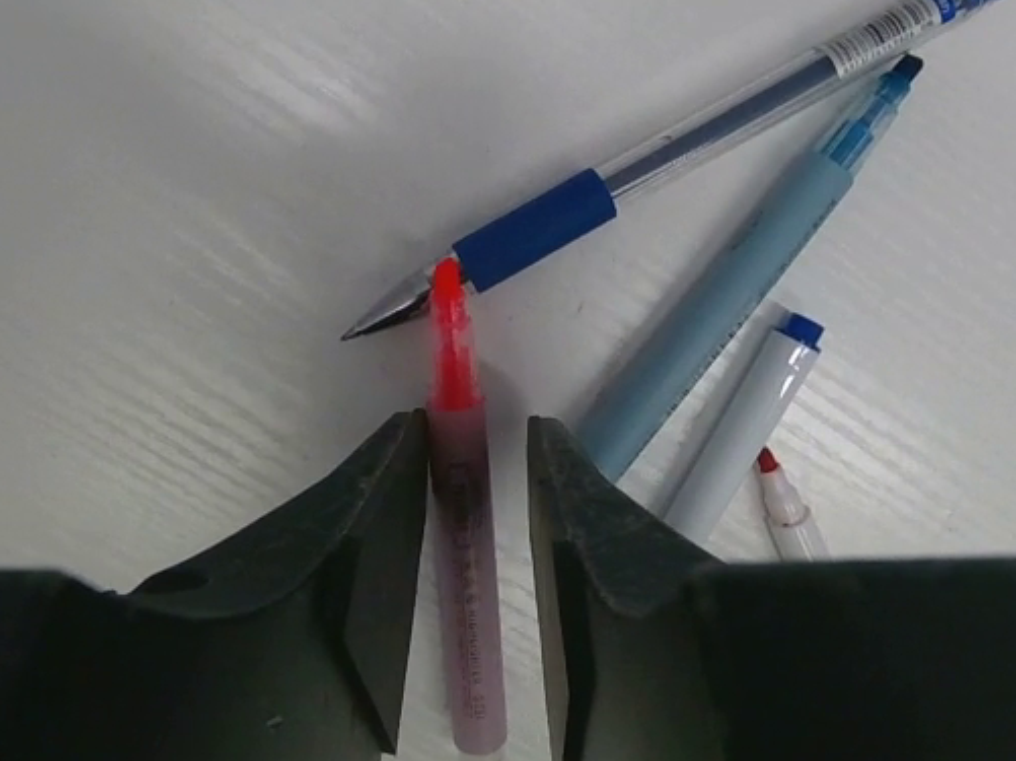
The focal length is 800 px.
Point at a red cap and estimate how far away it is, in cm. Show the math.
Position in the image: (457, 390)
Opposite edges: (454, 258), (457, 408)
Size in the image = sqrt((457 - 454)**2 + (408 - 258)**2) = 150 px
Physical size ~ 2.7 cm
Distance from the camera = focal length * physical size / size in the image = 800 * 2.7 / 150 = 14.4 cm
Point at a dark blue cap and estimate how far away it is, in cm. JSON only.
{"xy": [800, 329], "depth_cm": 15.6}
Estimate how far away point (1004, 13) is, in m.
0.150
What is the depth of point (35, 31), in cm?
13.1
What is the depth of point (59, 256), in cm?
13.9
